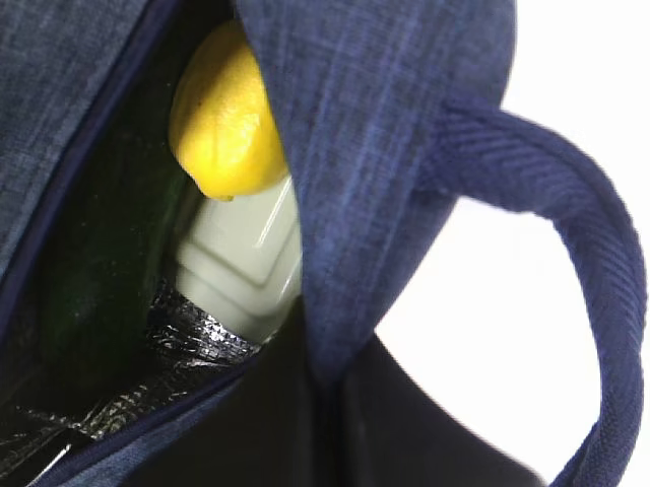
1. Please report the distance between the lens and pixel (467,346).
11.9 in.
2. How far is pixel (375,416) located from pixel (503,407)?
10.7 in.
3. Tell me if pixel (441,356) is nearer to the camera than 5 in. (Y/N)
N.
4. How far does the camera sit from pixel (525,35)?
11.1 in.
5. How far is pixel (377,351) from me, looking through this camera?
3.6 in.
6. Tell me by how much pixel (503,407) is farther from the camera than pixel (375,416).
9.3 in.
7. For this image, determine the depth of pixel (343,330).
3.9 in.
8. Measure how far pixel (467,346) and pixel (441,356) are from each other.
0.7 in.
